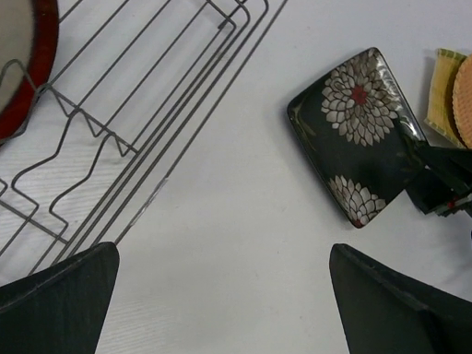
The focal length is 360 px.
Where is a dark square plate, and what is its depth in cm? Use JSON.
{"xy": [356, 126], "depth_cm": 48.9}
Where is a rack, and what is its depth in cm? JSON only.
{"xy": [153, 53], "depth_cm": 38.9}
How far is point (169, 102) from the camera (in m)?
0.398
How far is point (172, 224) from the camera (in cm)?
39.2
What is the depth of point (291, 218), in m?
0.453
